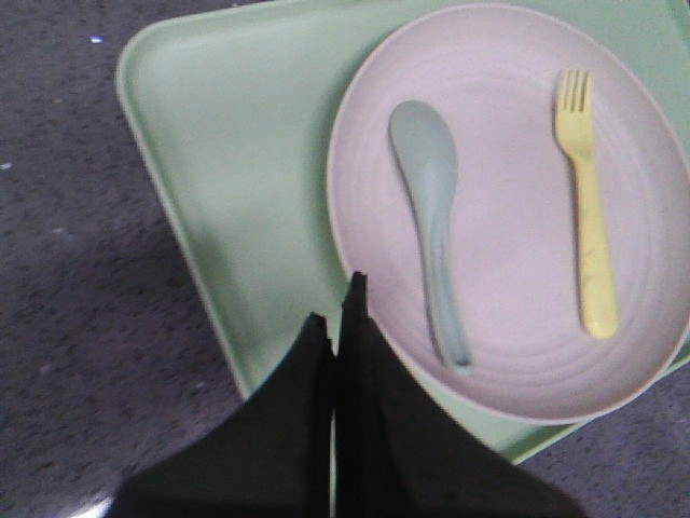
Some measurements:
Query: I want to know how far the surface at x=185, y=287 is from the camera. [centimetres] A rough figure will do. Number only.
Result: 24
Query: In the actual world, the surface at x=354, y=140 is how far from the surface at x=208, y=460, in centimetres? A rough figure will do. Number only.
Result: 20
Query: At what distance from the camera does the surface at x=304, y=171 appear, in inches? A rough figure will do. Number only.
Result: 11
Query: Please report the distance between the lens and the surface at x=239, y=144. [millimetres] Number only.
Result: 259
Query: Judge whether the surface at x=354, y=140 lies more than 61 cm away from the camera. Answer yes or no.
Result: No
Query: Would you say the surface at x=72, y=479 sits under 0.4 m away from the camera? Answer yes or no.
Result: Yes
